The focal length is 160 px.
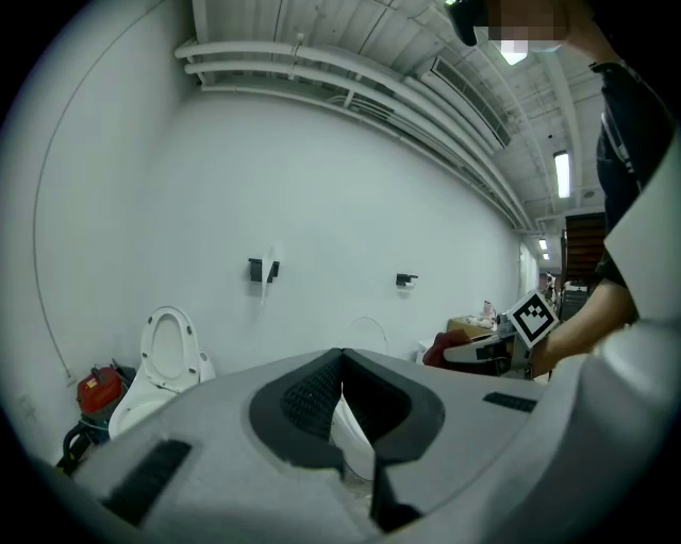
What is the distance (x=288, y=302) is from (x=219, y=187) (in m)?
0.931

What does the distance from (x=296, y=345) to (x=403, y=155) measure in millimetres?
2029

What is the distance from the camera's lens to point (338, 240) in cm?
117.3

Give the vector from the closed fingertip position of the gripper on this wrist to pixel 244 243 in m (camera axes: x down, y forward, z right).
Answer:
(-0.232, 0.839, -0.632)

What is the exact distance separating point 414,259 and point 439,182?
1086 mm

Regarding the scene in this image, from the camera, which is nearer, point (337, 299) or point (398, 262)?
point (337, 299)

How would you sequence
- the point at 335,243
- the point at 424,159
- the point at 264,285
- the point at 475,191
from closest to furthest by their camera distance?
the point at 264,285
the point at 335,243
the point at 424,159
the point at 475,191

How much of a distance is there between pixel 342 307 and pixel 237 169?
49.79 inches

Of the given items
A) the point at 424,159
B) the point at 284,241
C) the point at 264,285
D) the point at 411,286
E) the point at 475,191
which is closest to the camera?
the point at 264,285

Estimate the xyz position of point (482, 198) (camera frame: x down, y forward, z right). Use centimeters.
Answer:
(-122.1, 201.9, 236.3)

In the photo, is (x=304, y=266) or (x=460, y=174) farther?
(x=460, y=174)

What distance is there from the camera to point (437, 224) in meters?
1.560

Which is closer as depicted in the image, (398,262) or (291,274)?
(291,274)

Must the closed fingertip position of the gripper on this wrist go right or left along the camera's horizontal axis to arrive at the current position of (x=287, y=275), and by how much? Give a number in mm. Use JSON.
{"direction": "left", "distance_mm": 361}

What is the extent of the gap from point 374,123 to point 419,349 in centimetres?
214.1

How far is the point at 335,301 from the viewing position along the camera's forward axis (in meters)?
1.174

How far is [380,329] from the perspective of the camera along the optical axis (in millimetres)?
1319

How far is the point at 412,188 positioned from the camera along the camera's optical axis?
143.1 cm

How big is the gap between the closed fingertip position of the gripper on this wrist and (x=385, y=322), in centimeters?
134.4

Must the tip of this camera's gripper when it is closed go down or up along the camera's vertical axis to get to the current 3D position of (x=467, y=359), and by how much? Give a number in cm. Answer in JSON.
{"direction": "down", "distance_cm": 9.3}

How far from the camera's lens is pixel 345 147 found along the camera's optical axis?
117.9cm

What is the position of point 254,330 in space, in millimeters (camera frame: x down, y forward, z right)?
(405, 977, -577)

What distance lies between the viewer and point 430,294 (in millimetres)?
1529

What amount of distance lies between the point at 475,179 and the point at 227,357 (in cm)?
349.3

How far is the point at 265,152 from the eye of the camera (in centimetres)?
96.5

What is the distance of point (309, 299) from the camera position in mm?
1105

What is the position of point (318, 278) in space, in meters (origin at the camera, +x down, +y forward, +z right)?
(0.054, 1.127, -0.153)
